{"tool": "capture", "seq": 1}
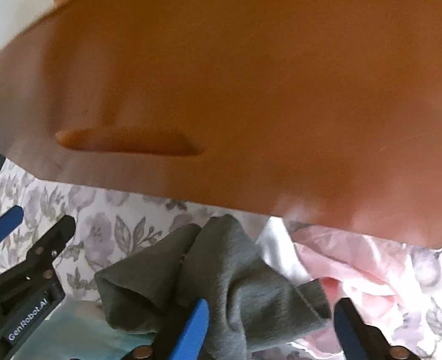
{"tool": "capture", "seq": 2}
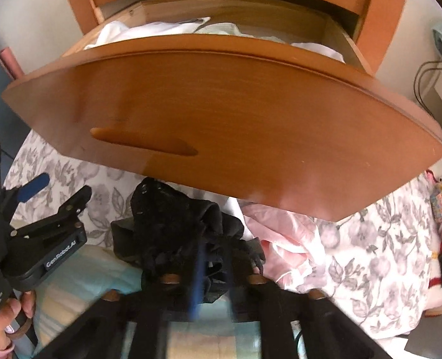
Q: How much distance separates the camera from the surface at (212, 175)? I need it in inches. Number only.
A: 6.2
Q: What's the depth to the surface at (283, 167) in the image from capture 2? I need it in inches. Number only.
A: 4.7
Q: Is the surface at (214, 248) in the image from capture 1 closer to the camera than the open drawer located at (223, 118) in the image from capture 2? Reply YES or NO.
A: NO
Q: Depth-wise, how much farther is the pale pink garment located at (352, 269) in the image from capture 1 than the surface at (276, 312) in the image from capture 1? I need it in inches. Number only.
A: 1.6
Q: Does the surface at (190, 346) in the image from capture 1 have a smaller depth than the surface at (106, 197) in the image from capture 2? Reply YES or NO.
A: YES
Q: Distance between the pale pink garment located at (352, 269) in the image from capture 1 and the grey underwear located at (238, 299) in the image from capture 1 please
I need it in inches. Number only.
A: 4.3
